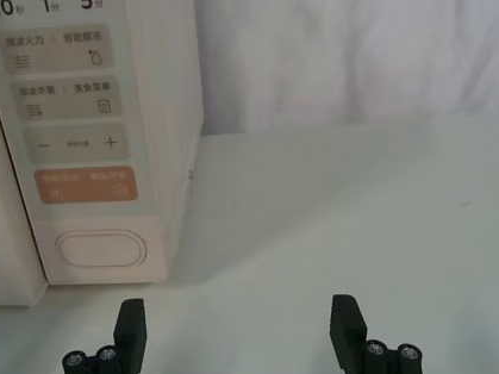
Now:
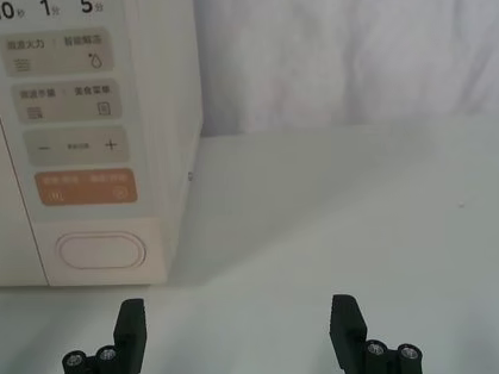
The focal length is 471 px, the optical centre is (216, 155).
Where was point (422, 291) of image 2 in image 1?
[423, 290]
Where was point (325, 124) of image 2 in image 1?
[326, 122]
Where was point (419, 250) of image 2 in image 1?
[421, 249]
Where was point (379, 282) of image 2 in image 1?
[380, 281]
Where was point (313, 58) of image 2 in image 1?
[314, 57]
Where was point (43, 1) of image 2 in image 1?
out of view
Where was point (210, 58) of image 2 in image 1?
[210, 56]
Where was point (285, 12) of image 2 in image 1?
[286, 10]
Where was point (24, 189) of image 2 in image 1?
[23, 187]
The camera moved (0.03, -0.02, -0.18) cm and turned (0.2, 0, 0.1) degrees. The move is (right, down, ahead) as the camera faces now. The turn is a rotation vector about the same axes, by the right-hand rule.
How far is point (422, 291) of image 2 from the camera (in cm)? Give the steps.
In image 1: (423, 290)
Lens distortion: small
Without the rotation = (423, 290) rotated by (-0.2, 0, -0.1) degrees = (423, 291)
Parallax in x = 423 - 422 = 1 px, too small to triangulate
Depth: about 29.8 cm
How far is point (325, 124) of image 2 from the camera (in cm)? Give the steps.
In image 1: (326, 122)
Lens distortion: small
Without the rotation = (326, 122) rotated by (-0.2, 0, -0.1) degrees = (326, 123)
Parallax in x = 326 - 325 = 1 px, too small to triangulate
Depth: about 62.5 cm
